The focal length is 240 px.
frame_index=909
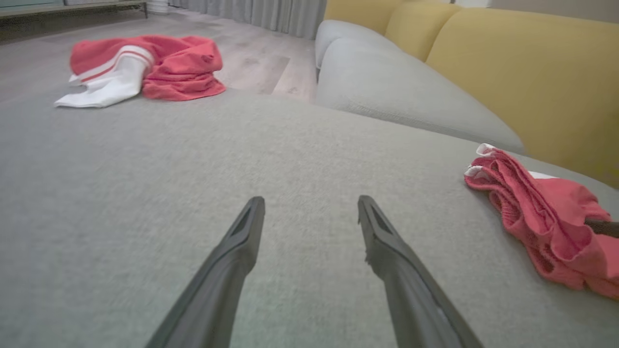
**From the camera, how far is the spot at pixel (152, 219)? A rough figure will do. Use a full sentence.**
From the viewpoint of this photo, the spot at pixel (152, 219) is 16 cm away.

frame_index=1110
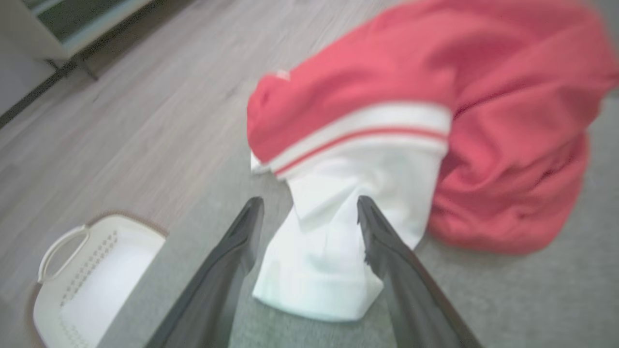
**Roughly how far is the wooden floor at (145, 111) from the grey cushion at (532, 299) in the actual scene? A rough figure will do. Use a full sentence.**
Taking depth into account, the wooden floor at (145, 111) and the grey cushion at (532, 299) are 114 cm apart.

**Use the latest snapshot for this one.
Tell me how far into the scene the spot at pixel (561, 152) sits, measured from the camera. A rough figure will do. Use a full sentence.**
The spot at pixel (561, 152) is at a depth of 10 cm.

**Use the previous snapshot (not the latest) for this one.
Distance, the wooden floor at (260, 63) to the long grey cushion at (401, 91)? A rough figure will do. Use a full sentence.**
Measured in 3D, the distance from the wooden floor at (260, 63) to the long grey cushion at (401, 91) is 151 cm.

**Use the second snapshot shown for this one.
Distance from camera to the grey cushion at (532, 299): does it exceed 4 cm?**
Yes

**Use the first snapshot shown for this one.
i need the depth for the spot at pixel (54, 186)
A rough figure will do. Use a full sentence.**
The spot at pixel (54, 186) lies at roughly 16 cm from the camera.

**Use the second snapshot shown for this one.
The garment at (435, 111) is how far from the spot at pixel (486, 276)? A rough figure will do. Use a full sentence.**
From the spot at pixel (486, 276) to the garment at (435, 111) it is 8 cm.

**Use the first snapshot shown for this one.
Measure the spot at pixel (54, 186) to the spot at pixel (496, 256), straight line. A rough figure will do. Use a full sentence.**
In the real scene, the spot at pixel (54, 186) and the spot at pixel (496, 256) are separated by 35 cm, point to point.

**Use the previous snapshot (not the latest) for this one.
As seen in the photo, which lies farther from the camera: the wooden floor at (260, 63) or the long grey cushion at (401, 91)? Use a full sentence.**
Looking at the wooden floor at (260, 63) and the long grey cushion at (401, 91), the one further back is the wooden floor.

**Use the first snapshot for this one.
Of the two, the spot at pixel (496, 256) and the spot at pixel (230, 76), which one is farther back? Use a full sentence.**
Of the spot at pixel (496, 256) and the spot at pixel (230, 76), the one with the larger depth is the spot at pixel (230, 76).

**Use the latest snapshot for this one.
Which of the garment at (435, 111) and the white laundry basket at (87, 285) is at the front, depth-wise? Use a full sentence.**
In the depth comparison of the garment at (435, 111) and the white laundry basket at (87, 285), the closer one is the garment.

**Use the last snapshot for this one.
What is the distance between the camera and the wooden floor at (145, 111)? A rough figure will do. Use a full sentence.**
Seen from the camera, the wooden floor at (145, 111) lies at a depth of 90 cm.

